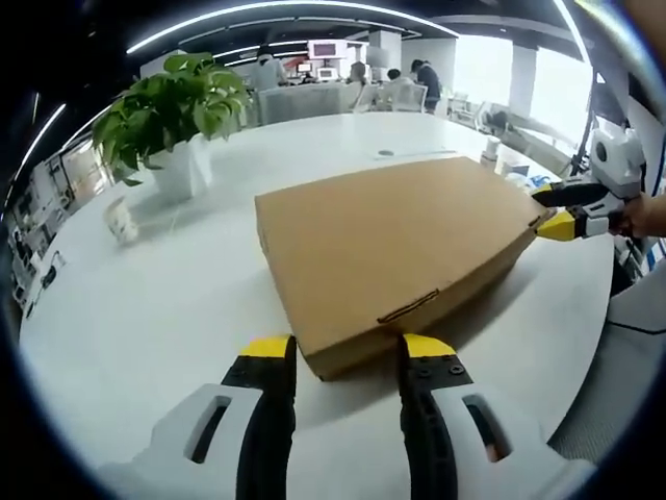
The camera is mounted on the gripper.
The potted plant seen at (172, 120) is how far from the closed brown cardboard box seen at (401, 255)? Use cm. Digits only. 42.1
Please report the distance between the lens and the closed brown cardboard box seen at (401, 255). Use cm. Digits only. 13.3
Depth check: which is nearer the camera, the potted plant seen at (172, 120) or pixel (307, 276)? pixel (307, 276)
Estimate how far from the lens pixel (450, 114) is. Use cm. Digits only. 348.9
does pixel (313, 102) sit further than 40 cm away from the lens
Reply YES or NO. YES.
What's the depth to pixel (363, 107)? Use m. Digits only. 2.364
